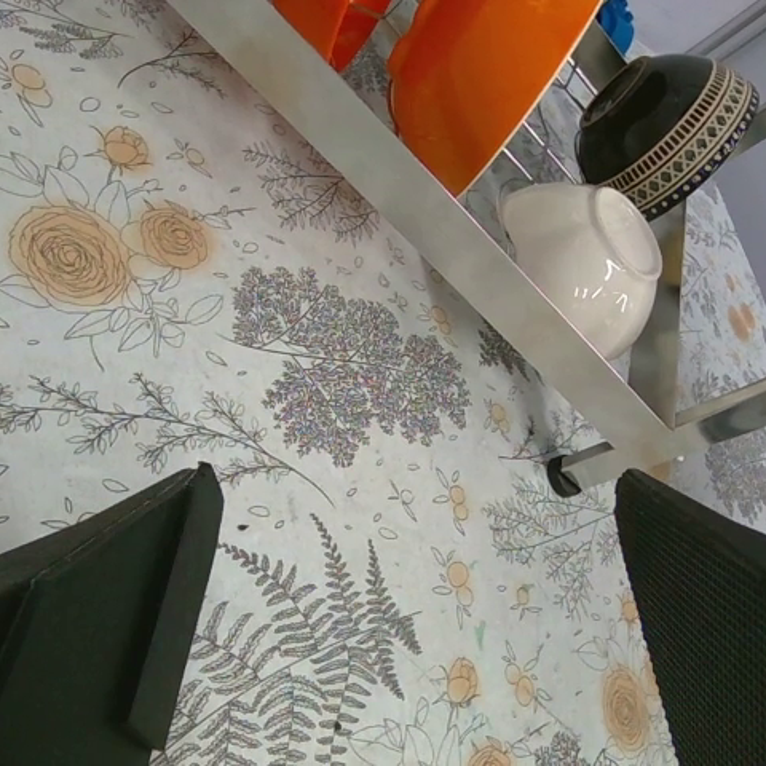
closer to the fingers: the dark patterned bowl at [664, 123] or the orange bowl at [481, 55]
=> orange bowl
